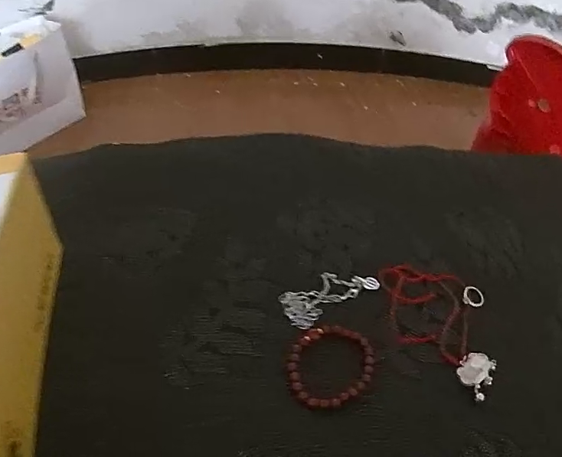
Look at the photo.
Q1. Find the depth of the spot at pixel (161, 363). No need to be exact.
A1. Estimated at 31cm.

Q2. What's the straight distance from the spot at pixel (472, 157) over to the spot at pixel (31, 148)? No need to be exact.
A2. Roughly 121cm in a straight line.

Q3. Given the spot at pixel (403, 148) and the spot at pixel (31, 148), return the one closer to the camera.
A3. The spot at pixel (403, 148) is nearer.

Q4. What depth does the camera see the spot at pixel (208, 346) at? No need to be exact.
A4. 33cm, roughly.

Q5. In terms of distance to the camera, which is greater: the spot at pixel (334, 150) or the spot at pixel (4, 130)?
A5. It would be the spot at pixel (4, 130).

Q6. Tell me how far into the scene the spot at pixel (472, 157) sits, measured from the camera. No need to be exact.
A6. The camera is 54cm from the spot at pixel (472, 157).

